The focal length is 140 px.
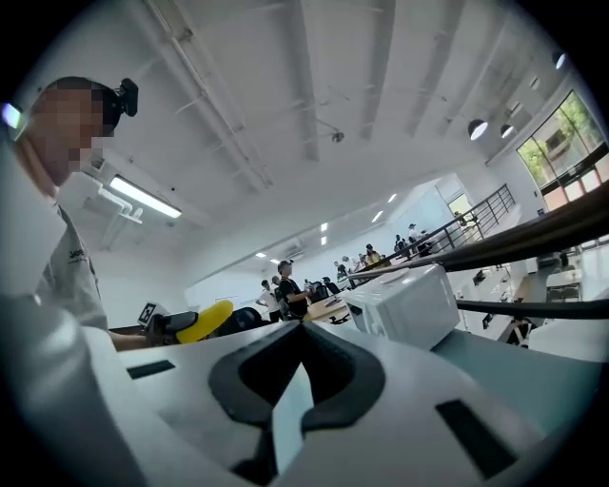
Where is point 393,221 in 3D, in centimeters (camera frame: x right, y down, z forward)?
(377.9, -110.3, 549.0)

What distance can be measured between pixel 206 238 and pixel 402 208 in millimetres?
6739

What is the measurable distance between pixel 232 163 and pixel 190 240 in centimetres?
210.8

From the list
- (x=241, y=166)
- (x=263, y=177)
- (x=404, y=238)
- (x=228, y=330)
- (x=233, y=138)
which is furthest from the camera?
(x=404, y=238)

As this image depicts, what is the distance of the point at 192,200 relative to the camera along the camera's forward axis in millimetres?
2313

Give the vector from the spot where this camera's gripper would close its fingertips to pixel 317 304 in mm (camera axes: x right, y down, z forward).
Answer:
(234, 968, 2320)

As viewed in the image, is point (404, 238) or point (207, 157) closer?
point (207, 157)

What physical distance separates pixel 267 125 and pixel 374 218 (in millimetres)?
4761

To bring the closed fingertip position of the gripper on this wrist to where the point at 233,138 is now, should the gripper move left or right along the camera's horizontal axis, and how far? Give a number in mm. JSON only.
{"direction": "left", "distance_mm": 993}

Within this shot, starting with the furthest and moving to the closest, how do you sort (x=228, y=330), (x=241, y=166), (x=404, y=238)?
1. (x=404, y=238)
2. (x=241, y=166)
3. (x=228, y=330)

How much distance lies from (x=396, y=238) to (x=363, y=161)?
3763 millimetres

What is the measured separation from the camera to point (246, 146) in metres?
1.884

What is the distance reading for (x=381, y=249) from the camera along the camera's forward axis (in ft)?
17.272

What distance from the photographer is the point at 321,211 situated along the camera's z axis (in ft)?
8.742

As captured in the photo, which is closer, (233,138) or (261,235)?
(233,138)

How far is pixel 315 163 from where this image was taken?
2.915 metres

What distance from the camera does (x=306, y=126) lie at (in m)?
2.159

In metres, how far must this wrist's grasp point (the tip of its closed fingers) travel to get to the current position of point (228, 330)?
0.928

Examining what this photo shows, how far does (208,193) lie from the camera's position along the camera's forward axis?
2.410 metres

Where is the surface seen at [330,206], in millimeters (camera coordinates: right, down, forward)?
(500, -769, 2663)

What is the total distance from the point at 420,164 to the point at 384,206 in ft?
8.347

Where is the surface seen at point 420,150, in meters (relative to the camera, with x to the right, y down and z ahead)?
(3.099, -2.587, 2.797)

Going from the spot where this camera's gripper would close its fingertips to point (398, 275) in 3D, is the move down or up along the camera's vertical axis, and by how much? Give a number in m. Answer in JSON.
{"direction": "down", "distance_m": 0.063}

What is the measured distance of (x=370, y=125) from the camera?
7.772ft

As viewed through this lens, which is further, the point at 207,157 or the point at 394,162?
the point at 394,162

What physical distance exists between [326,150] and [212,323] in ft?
11.293

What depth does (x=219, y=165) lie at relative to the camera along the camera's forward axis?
203.9cm
